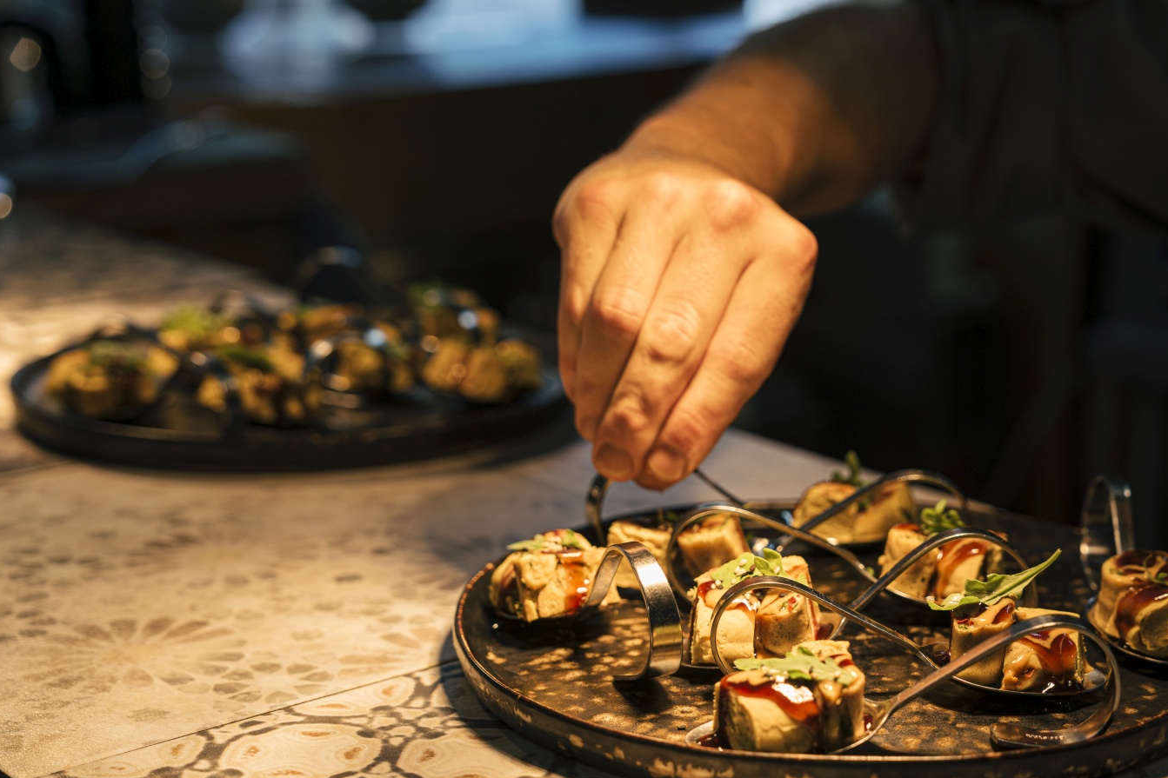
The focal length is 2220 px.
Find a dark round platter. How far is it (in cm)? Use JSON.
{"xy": [879, 768], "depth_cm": 74.5}
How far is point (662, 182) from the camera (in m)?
0.918
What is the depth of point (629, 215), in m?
0.918
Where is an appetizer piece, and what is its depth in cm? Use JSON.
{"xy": [1165, 604], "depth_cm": 80.8}
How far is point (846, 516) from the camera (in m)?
0.946
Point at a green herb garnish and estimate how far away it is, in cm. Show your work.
Position in the image: (993, 588)
Endpoints: (931, 608), (1057, 556)
Span in pixels = √((1057 − 931)² + (608 − 556)²) = 136 px
Actual span ≈ 5.1 cm
Distance from the camera = focal length × actual span ÷ span in pixels = 2220 × 5.1 ÷ 136 = 83.2 cm
